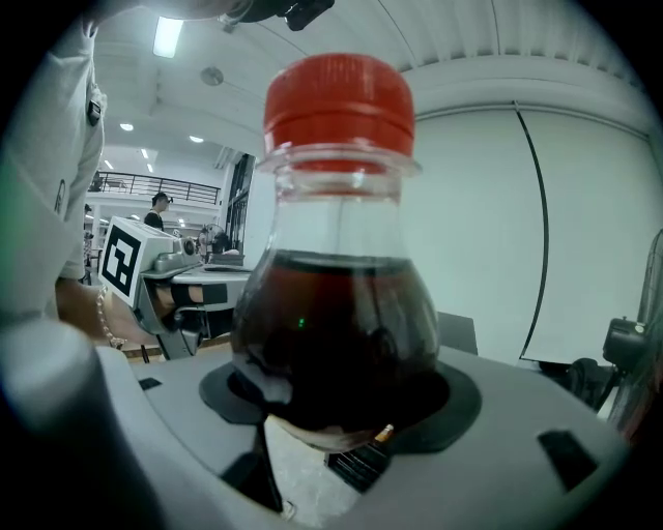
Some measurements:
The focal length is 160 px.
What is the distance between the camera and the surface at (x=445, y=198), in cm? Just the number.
94.4
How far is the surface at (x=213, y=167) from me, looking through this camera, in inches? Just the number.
208.1
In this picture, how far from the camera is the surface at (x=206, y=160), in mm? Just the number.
4826
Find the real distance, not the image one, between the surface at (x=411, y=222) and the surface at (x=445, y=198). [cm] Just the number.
31.3
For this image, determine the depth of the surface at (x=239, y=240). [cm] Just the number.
405.3
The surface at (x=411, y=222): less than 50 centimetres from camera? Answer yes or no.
no
